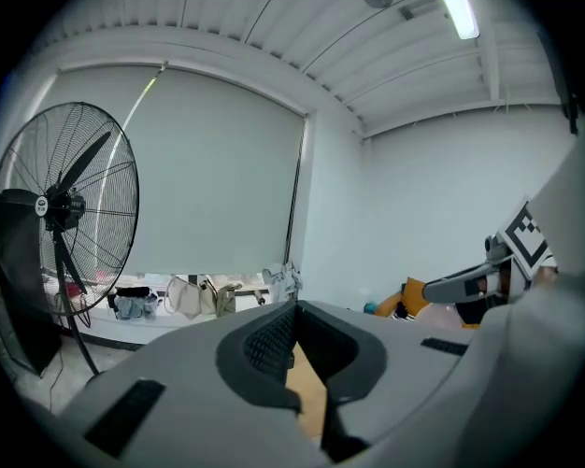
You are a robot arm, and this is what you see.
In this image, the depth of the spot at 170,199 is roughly three feet.
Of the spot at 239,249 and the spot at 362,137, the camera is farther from the spot at 362,137.
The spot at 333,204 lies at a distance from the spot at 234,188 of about three feet.
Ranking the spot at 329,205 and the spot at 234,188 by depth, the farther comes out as the spot at 329,205.
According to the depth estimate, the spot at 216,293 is three feet from the camera.
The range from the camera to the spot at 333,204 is five feet.
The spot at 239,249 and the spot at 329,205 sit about three feet from each other.
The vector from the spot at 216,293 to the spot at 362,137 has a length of nine feet.
